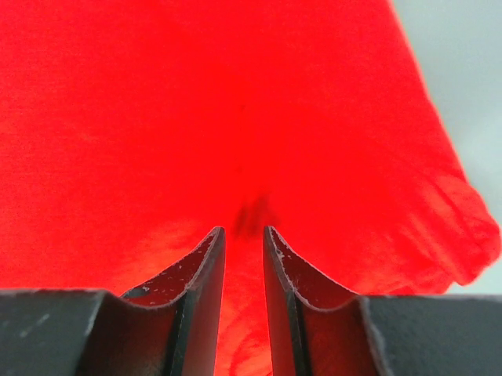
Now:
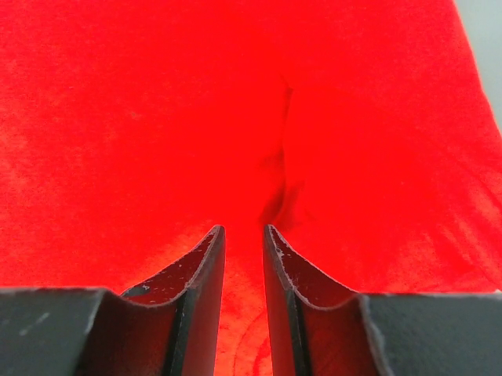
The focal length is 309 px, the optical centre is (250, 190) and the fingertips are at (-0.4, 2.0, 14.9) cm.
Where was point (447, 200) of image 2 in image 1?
[403, 202]
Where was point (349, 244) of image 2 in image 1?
[313, 247]
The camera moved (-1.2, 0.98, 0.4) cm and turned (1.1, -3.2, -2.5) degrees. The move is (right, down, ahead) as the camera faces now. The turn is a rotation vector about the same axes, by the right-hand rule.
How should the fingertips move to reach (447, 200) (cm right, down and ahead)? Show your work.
Match in image 1: (403, 202)
Lens distortion: small
Corrected for the turn = (403, 202) rotated by (-1.1, 3.2, 2.5) degrees = (424, 216)
Parallax in x = 424 - 447 = -23 px
Pixels from centre = 424 - 250 = 174 px
Depth = (focal length × move right - pixels from centre × move ahead) / parallax = (309 × (-1.2) - 174 × 0.4) / (-23) = (-370.8 - 69.6) / (-23) = -440.4 / (-23) = 19.1 cm
Right of the camera ≈ 12.3 cm
Down from the camera ≈ 0.7 cm
Offset = (right, down, depth) - fingertips = (12.3, 0.7, 19.1) - (-0.4, 2.0, 14.9) = (12.7, -1.3, 4.2) cm
Is that point where the fingertips would close? no
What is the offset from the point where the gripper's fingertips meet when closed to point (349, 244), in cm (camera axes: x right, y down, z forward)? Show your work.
Match in image 1: (313, 247)
Lens distortion: small
Corrected for the turn = (313, 247) rotated by (-1.1, 3.2, 2.5) degrees = (329, 257)
Parallax in x = 329 - 349 = -20 px
Pixels from centre = 329 - 250 = 79 px
Depth = (focal length × move right - pixels from centre × move ahead) / parallax = (309 × (-1.2) - 79 × 0.4) / (-20) = (-370.8 - 31.6) / (-20) = -402.4 / (-20) = 20.1 cm
Right of the camera = (x - centre x) × depth / focal length = (349 - 250) × 20.1 / 309 = 6.4 cm
Down from the camera = (y - centre y) × depth / focal length = (244 - 190) × 20.1 / 309 = 3.5 cm
Offset = (right, down, depth) - fingertips = (6.4, 3.5, 20.1) - (-0.4, 2.0, 14.9) = (6.8, 1.5, 5.2) cm
Is that point where the fingertips would close? no
